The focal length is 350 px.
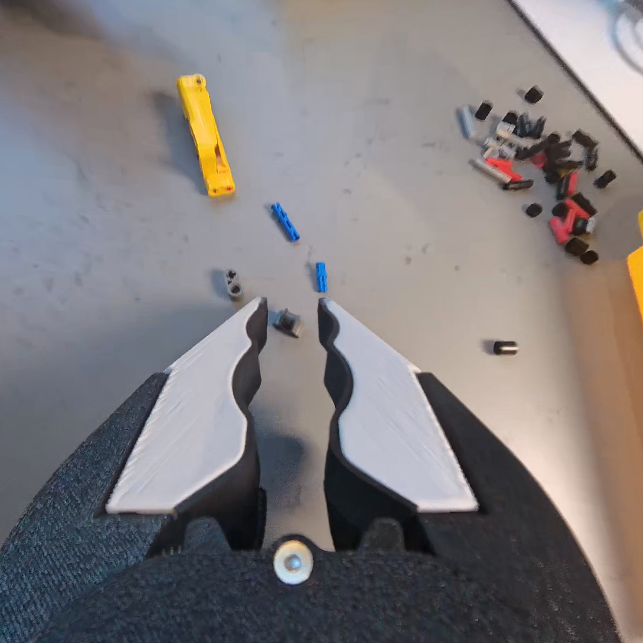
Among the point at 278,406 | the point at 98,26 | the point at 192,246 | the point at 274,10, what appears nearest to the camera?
the point at 278,406

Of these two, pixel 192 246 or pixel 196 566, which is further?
pixel 192 246

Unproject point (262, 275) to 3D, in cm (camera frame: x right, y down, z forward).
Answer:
(-3.3, -2.4, 18.4)

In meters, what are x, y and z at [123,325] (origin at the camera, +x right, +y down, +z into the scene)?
(-0.098, 0.003, 0.165)

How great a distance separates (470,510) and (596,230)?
0.740ft

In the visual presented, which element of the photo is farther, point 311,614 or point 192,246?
point 192,246

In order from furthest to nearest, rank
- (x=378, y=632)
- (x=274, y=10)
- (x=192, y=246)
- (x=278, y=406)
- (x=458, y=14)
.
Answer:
1. (x=458, y=14)
2. (x=274, y=10)
3. (x=192, y=246)
4. (x=278, y=406)
5. (x=378, y=632)

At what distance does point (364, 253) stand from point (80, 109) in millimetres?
191

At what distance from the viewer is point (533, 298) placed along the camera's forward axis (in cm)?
20.0

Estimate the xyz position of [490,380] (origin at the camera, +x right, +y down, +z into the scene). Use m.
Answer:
(0.083, 0.030, 0.180)

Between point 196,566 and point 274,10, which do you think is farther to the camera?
point 274,10

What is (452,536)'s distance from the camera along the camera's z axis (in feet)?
0.19

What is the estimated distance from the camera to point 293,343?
17.3 cm

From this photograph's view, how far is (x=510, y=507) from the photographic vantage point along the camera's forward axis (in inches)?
2.53

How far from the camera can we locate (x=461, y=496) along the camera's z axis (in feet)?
0.21

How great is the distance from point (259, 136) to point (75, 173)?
4.21 inches

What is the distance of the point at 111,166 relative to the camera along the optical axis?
19.5 centimetres

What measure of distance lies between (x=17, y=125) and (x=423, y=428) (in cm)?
26.9

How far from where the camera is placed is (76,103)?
8.12 inches

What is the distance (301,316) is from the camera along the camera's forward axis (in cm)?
17.9

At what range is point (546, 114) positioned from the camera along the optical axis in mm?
251

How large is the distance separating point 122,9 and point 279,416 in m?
0.29

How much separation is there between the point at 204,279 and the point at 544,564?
167 mm
